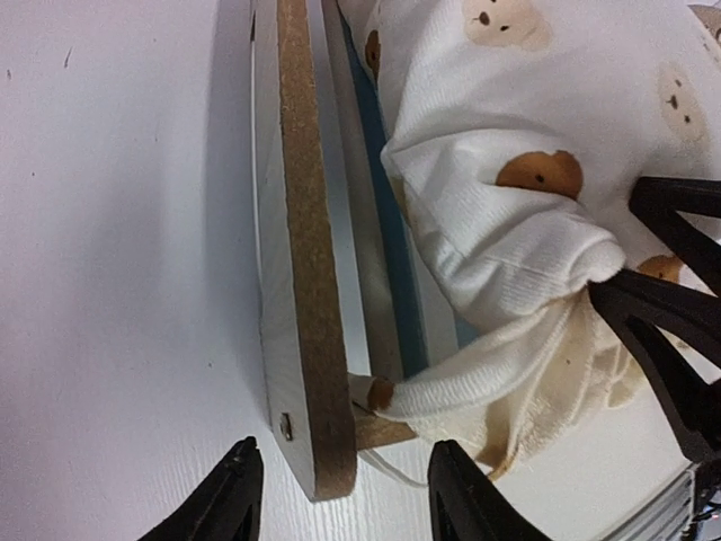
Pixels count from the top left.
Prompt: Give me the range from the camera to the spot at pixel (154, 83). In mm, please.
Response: 260

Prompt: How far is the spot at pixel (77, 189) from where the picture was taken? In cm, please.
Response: 22.5

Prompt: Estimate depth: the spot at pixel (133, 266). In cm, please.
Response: 22.7

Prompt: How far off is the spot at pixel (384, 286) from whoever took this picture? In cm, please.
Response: 16.1

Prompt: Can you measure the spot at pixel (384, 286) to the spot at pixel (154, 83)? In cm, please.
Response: 25.3

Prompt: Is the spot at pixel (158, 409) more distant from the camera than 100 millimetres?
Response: yes

